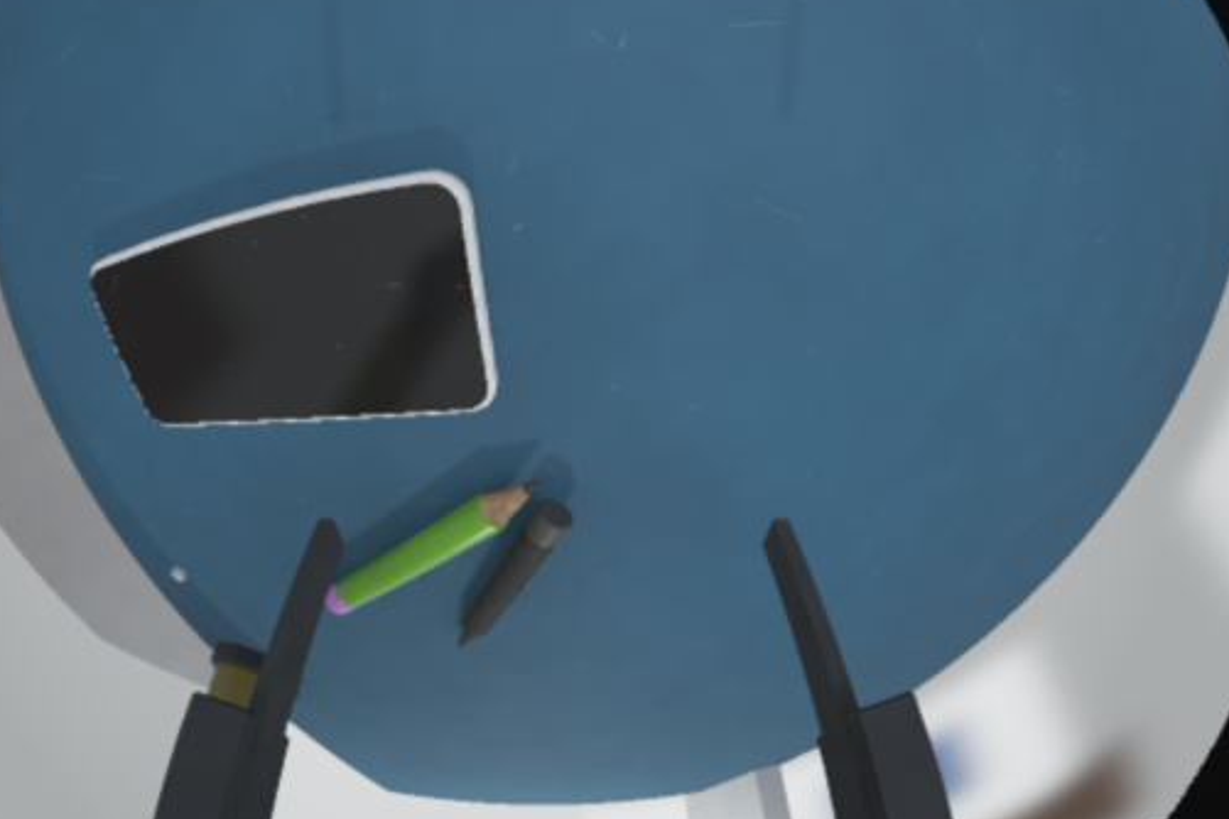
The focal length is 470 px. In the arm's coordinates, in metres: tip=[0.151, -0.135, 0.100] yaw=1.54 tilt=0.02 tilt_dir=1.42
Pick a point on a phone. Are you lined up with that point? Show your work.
Phone: at (307, 310)
Where the gripper would land: (549, 400)
Gap right in the picture ≈ -0.072 m
Gap up in the picture ≈ 0.040 m
Picture right, in the arm's axes = (cos(yaw), sin(yaw)) = (cos(1.54), sin(1.54)) = (0.031, 1.000)
Picture up, in the arm's axes = (-sin(yaw), cos(yaw)) = (-1.000, 0.031)
Move = gap right × picture right + gap up × picture up = -0.072 × (0.031, 1.000) + 0.040 × (-1.000, 0.031) = (-0.042, -0.071) m
New position = tip + move = (0.151, -0.135) + (-0.042, -0.071) = (0.109, -0.206) m
Distance to move = √((-0.042)² + (-0.071)²) = 0.082 m
Lined up (within 0.02 m)? 0.082 ≥ 0.02, so no
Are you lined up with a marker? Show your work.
Marker: at (516, 567)
Where the gripper would land: (549, 400)
Gap right in the picture ≈ -0.016 m
Gap up in the picture ≈ -0.076 m
Picture right, in the arm's axes = (cos(yaw), sin(yaw)) = (cos(1.54), sin(1.54)) = (0.031, 1.000)
Picture up, in the arm's axes = (-sin(yaw), cos(yaw)) = (-1.000, 0.031)
Move = gap right × picture right + gap up × picture up = -0.016 × (0.031, 1.000) + (-0.076) × (-1.000, 0.031) = (0.076, -0.018) m
New position = tip + move = (0.151, -0.135) + (0.076, -0.018) = (0.227, -0.153) m
Distance to move = √(0.076² + (-0.018)²) = 0.078 m
Lined up (within 0.02 m)? 0.078 ≥ 0.02, so no
